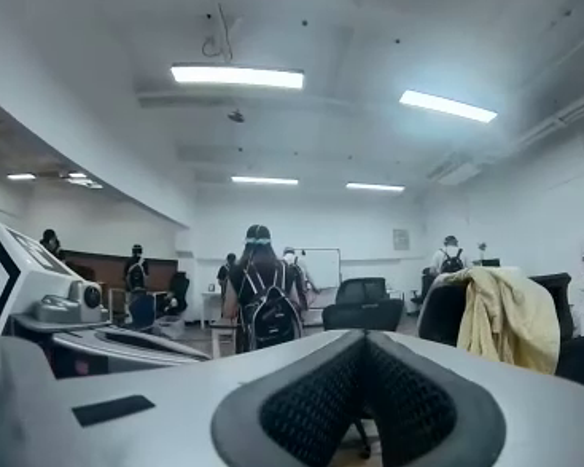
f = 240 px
- When you look at this photo, can you tell me which of the two, the surface at (459, 338) or the garment @ (511, 317), is positioned farther away from the camera that took it?
- I think the surface at (459, 338).
- Depth comparison between the surface at (284, 126) and the surface at (473, 13): which is farther?
- It would be the surface at (284, 126).
- Check which of the surface at (163, 228) and the surface at (221, 91) is farther from the camera.
- Probably the surface at (163, 228).
- The surface at (384, 179) or the surface at (451, 150), which one's closer?
- The surface at (451, 150) is closest.
- I'm wondering how far the surface at (284, 126) is from the garment @ (511, 317). In feet, please.
- About 14.0 ft apart.
- Measure the straight-line distance from the surface at (451, 150) to the surface at (473, 13). In feet, please.
- ~8.3 ft
- Judging from the image, how far is the surface at (163, 228) from the surface at (459, 338) (feet)?
- Around 19.5 ft, point to point.
